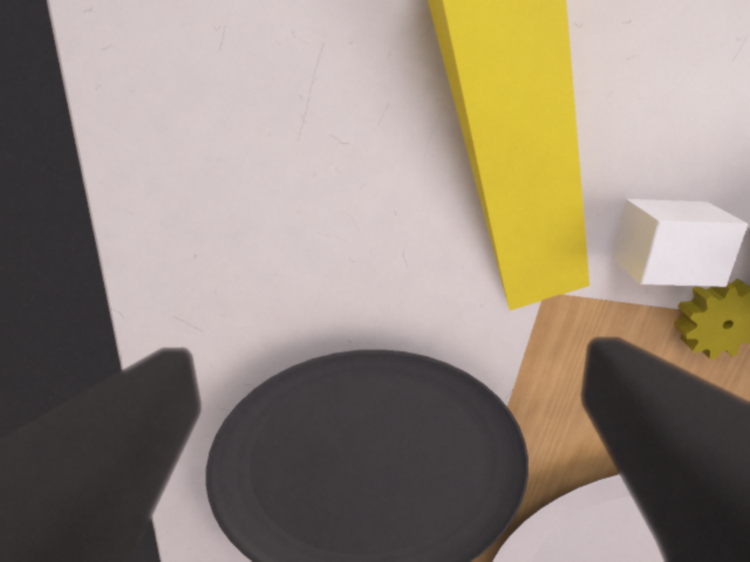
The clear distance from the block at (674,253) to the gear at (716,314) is 20 millimetres.
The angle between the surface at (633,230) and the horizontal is 90°.
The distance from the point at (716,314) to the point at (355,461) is 250 millimetres.
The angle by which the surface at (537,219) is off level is 14°.
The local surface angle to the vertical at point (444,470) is 90°.
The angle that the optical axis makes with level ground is 64°.
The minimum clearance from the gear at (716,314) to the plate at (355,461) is 117 millimetres.
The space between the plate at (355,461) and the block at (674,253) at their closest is 107 millimetres.
